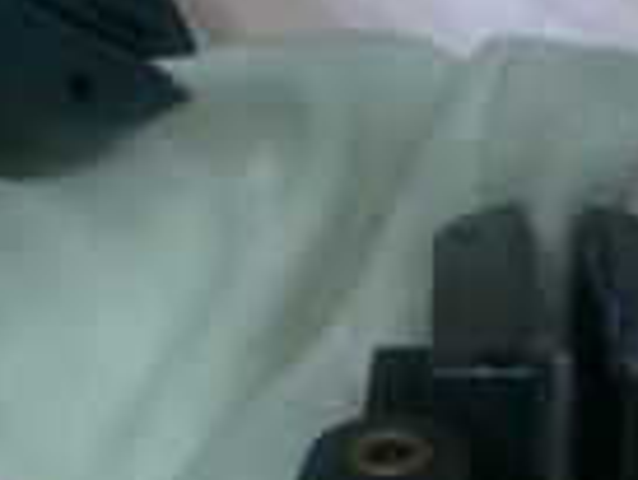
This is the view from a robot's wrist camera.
The spot at [444, 379] sits 0.07 m from the camera.
Straight-line distance, the spot at [305, 202] to the spot at [454, 258]: 0.02 m.
The depth of the spot at [528, 230] is 0.09 m.
Going straight from the spot at [356, 137] to the spot at [528, 230] covers 0.02 m.
The spot at [305, 202] is at a depth of 0.10 m.
Along the camera's viewing axis, the spot at [542, 104] is 0.10 m out.
